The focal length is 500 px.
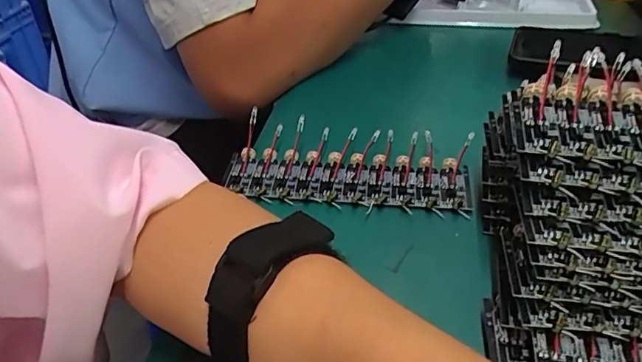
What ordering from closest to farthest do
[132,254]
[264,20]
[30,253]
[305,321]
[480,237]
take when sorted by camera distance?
[305,321]
[30,253]
[132,254]
[480,237]
[264,20]

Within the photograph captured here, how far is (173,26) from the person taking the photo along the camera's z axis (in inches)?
16.61

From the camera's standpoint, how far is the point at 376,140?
35.9 centimetres

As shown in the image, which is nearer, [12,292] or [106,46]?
[12,292]

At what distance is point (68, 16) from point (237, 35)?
13.09 inches

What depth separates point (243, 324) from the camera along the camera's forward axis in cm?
17.7

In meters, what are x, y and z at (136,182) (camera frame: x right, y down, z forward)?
(-0.081, 0.001, 0.220)

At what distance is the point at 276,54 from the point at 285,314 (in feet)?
0.957

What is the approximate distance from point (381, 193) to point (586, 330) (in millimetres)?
144

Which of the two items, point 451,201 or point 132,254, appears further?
point 451,201

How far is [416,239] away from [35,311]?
0.204 metres

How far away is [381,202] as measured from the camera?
0.324 meters

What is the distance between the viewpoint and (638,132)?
23.5 cm

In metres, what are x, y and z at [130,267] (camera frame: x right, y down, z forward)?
(-0.083, 0.038, 0.219)

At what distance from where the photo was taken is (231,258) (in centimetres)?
18.6

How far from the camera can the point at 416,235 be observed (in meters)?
0.310

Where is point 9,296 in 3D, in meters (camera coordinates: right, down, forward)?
(-0.121, 0.045, 0.195)

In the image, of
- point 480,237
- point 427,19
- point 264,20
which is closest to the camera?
point 480,237

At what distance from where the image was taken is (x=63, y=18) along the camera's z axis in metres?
0.629

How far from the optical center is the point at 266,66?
1.375 ft

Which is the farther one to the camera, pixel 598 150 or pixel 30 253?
pixel 598 150

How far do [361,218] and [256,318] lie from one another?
0.501 ft

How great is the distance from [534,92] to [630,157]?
0.054 metres
